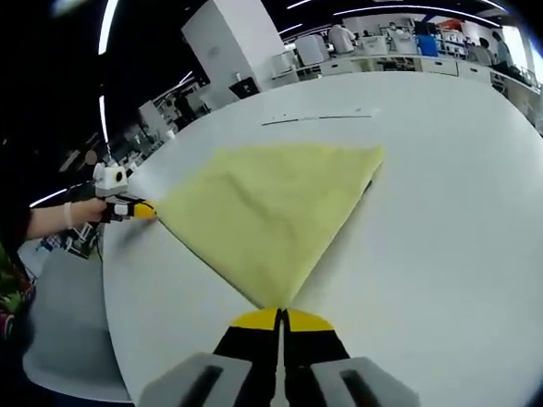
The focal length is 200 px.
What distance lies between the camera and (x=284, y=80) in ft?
7.87

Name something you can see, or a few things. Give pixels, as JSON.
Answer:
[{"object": "table", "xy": [454, 230]}]

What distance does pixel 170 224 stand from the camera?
0.30 m

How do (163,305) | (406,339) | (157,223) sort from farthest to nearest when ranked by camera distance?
(157,223), (163,305), (406,339)

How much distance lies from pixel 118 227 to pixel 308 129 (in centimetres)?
60.2

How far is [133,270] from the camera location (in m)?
0.26

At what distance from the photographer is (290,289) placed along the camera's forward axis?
0.425ft

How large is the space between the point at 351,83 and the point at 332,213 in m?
0.62

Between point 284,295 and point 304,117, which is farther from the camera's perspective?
point 304,117

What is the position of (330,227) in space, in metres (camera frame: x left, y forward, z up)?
(-0.048, 0.153, -0.019)

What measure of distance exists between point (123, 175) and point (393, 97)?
65.8 centimetres

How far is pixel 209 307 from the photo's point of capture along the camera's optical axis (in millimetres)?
154

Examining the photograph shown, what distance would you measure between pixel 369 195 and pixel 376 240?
5.4cm

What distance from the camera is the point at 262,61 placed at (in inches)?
90.54

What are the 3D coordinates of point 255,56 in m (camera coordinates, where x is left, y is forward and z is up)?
(0.245, 2.213, 2.108)

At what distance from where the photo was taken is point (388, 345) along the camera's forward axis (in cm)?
7.9

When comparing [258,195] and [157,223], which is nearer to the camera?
[258,195]

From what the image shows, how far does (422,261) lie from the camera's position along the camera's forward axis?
107 millimetres
